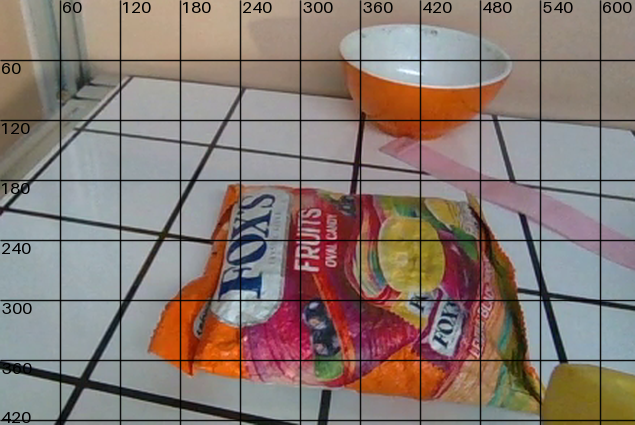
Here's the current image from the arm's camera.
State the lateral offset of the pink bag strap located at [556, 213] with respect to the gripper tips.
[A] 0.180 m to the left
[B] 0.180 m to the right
[B]
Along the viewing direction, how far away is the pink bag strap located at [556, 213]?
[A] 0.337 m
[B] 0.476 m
[A]
